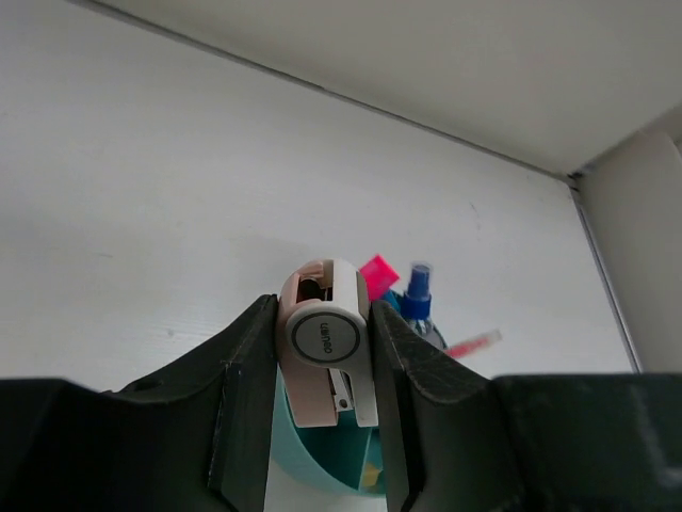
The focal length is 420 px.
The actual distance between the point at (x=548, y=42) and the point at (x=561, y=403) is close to 600mm.
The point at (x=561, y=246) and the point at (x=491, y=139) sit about 203mm from each other.
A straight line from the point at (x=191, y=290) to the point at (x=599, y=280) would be 630mm long.
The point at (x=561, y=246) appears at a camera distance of 657mm.
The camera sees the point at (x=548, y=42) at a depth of 508mm.
